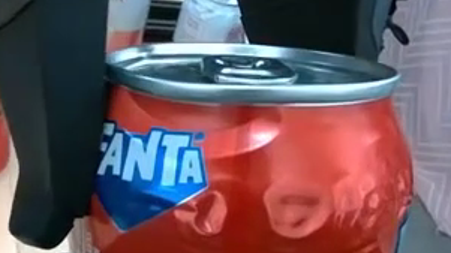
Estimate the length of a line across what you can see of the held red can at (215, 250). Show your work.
Real size ≈ 5.7 cm
Edges: (72, 250), (396, 250)
Size in pixels = 396 − 72 = 324 px
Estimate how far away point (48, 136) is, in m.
0.073
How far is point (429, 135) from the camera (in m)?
2.122
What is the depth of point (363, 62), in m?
0.091
